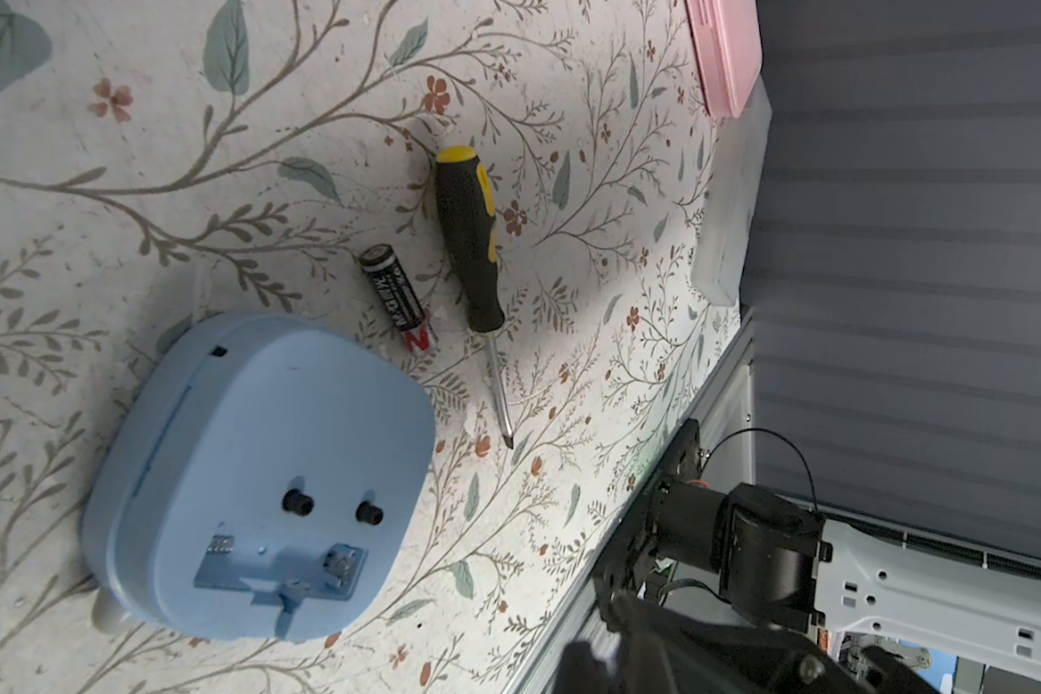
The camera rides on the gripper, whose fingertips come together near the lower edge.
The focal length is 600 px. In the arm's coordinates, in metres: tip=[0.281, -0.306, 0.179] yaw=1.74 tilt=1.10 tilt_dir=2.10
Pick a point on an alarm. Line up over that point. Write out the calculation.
Alarm: pixel (267, 473)
Going straight down, the gripper lands at: (182, 506)
Error right in the image: about 0.021 m
Error up in the image: about 0.000 m
Image right, in the arm's axes = (cos(yaw), sin(yaw)) = (cos(1.74), sin(1.74)) = (-0.168, 0.986)
Image up, in the arm's axes = (-sin(yaw), cos(yaw)) = (-0.986, -0.168)
Move = error right * image right + error up * image up = 0.021 * (-0.168, 0.986) + 0.000 * (-0.986, -0.168) = (-0.004, 0.021) m
Target = tip + move = (0.281, -0.306) + (-0.004, 0.021) = (0.277, -0.285) m
Length of the move = sqrt((-0.004)^2 + 0.021^2) = 0.021 m
Lined up before the move (within 0.02 m)? 0.021 >= 0.02, so no
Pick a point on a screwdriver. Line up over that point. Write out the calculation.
Screwdriver: pixel (470, 251)
Going straight down, the gripper lands at: (182, 506)
Error right in the image: about 0.130 m
Error up in the image: about 0.057 m
Image right, in the arm's axes = (cos(yaw), sin(yaw)) = (cos(1.74), sin(1.74)) = (-0.168, 0.986)
Image up, in the arm's axes = (-sin(yaw), cos(yaw)) = (-0.986, -0.168)
Move = error right * image right + error up * image up = 0.130 * (-0.168, 0.986) + 0.057 * (-0.986, -0.168) = (-0.078, 0.119) m
Target = tip + move = (0.281, -0.306) + (-0.078, 0.119) = (0.203, -0.187) m
Length of the move = sqrt((-0.078)^2 + 0.119^2) = 0.142 m
Lined up before the move (within 0.02 m)? 0.142 >= 0.02, so no
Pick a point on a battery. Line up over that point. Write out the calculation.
Battery: pixel (397, 300)
Going straight down, the gripper lands at: (182, 506)
Error right in the image: about 0.096 m
Error up in the image: about 0.039 m
Image right, in the arm's axes = (cos(yaw), sin(yaw)) = (cos(1.74), sin(1.74)) = (-0.168, 0.986)
Image up, in the arm's axes = (-sin(yaw), cos(yaw)) = (-0.986, -0.168)
Move = error right * image right + error up * image up = 0.096 * (-0.168, 0.986) + 0.039 * (-0.986, -0.168) = (-0.055, 0.088) m
Target = tip + move = (0.281, -0.306) + (-0.055, 0.088) = (0.226, -0.218) m
Length of the move = sqrt((-0.055)^2 + 0.088^2) = 0.104 m
Lined up before the move (within 0.02 m)? 0.104 >= 0.02, so no
